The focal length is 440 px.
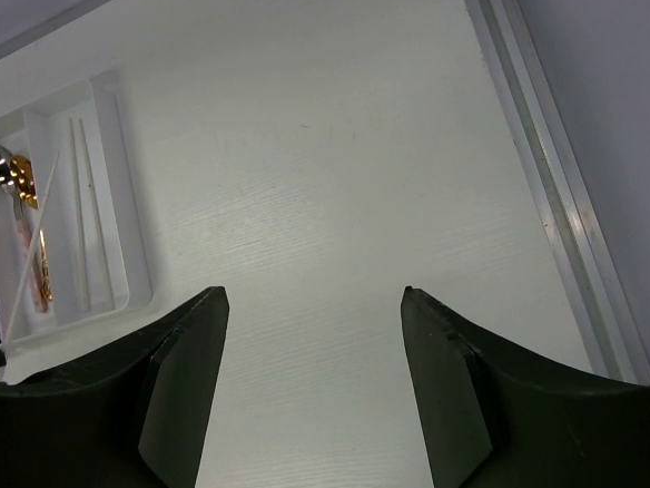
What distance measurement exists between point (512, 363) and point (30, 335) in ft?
1.80

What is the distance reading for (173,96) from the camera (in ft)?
1.57

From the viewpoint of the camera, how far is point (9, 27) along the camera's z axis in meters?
0.54

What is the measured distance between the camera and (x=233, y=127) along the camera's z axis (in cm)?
45.7

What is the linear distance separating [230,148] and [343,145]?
12.1 cm

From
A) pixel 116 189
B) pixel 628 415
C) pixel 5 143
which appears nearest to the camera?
pixel 628 415

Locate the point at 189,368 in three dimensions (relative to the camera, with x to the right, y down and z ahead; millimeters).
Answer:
(-34, 31, 108)

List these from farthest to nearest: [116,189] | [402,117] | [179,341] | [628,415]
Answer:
[116,189] → [402,117] → [179,341] → [628,415]

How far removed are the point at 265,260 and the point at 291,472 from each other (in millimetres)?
204

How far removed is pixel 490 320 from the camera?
0.38 meters

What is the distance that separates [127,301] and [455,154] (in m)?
0.35

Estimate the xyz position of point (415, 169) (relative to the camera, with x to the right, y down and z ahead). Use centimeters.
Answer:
(8.3, -6.8, 40.4)

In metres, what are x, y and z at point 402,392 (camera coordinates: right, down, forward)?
(0.069, 0.132, 0.395)

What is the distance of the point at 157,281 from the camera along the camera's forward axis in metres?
0.47

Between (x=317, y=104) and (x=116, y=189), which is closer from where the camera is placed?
(x=317, y=104)

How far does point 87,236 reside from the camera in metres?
0.50

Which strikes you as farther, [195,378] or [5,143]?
[5,143]

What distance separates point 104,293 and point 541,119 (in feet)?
1.57

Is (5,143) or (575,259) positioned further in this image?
(5,143)

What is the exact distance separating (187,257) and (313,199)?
0.492 ft

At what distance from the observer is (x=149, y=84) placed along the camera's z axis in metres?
0.49

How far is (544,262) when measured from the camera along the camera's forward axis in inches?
14.58

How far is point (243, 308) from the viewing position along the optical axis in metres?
0.44
